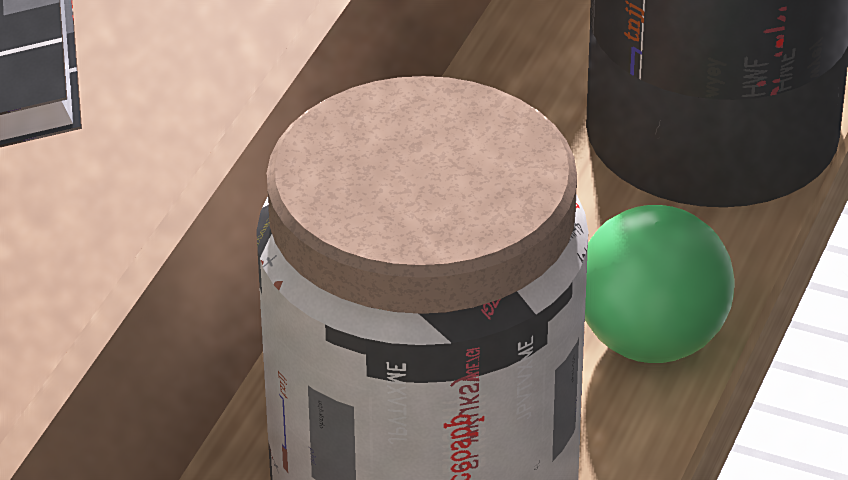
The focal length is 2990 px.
What depth does the camera see the point at (163, 85) at?

about 90.6 centimetres

does the ball at (657, 284) sit closer to the lens than the jar at (423, 288) does

no

Please tell me the depth of the point at (559, 450) as seen from the camera.

about 73.4 centimetres

How far would I have to move to get from the jar at (423, 288) to the ball at (657, 284) in a straight line?

about 12.6 centimetres

